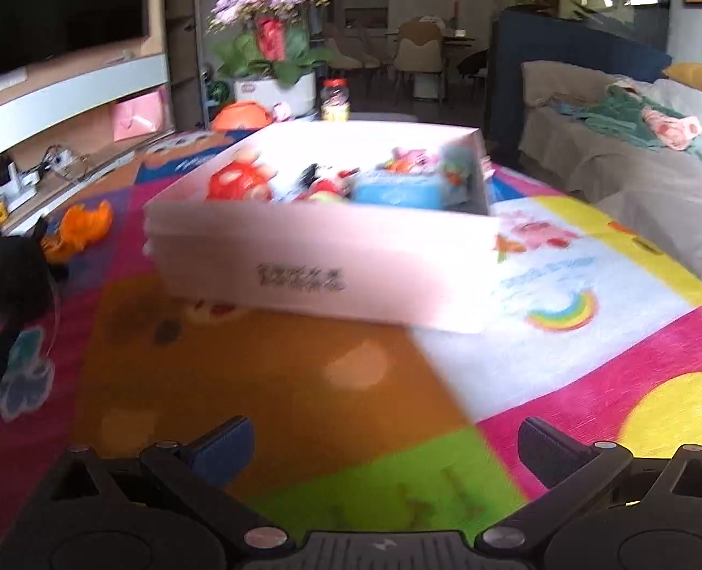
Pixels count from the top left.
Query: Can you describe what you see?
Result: A pale pink box of colorful toys sits on a bright patterned surface in front of my open gripper, with a potted flowering plant, a sofa and chairs in the room behind it.
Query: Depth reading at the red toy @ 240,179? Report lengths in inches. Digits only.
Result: 10
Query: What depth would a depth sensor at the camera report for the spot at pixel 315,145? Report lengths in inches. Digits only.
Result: 14
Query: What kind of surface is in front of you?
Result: A colorful patterned cloth or mat.
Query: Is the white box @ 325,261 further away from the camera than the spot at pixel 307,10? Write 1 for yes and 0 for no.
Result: 0
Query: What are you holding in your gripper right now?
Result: Nothing, the gripper is empty.
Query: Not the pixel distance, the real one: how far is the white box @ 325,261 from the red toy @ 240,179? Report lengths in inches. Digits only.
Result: 4
